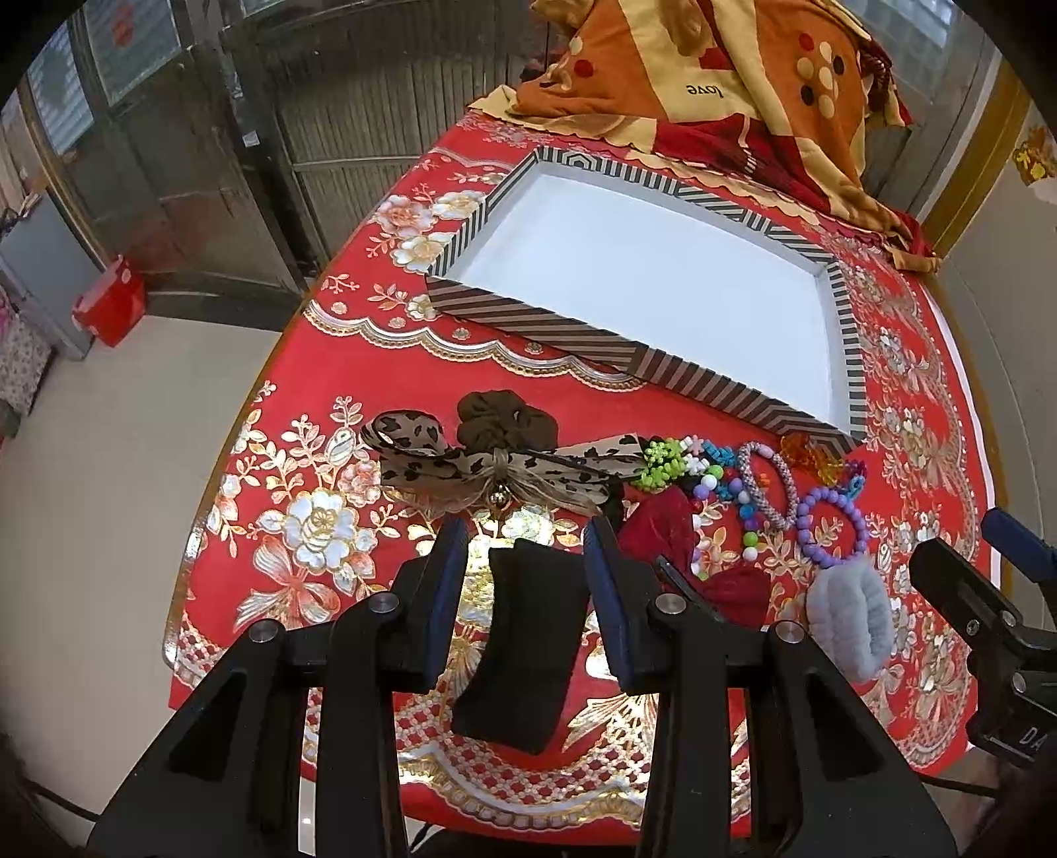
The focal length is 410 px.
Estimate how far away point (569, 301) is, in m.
0.29
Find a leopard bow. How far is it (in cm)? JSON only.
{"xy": [420, 462], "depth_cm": 18.2}
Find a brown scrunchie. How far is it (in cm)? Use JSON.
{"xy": [497, 418], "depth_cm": 21.0}
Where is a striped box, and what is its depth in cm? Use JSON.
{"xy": [468, 302], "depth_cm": 25.9}
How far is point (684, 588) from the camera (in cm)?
18.6
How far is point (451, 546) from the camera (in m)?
0.10
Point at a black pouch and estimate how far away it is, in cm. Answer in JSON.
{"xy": [512, 701], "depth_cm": 15.6}
